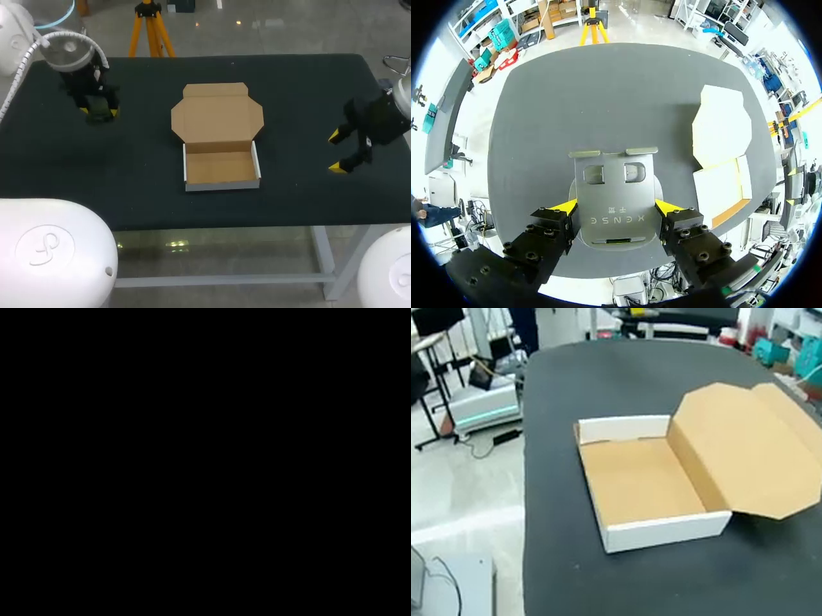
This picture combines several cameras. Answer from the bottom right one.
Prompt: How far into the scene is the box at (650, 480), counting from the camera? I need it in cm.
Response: Maybe 38.6 cm.

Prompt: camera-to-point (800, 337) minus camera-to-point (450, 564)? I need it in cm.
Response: Looks like 169.0 cm.

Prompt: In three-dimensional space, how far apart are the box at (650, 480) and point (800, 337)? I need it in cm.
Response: Straight line: 347.4 cm.

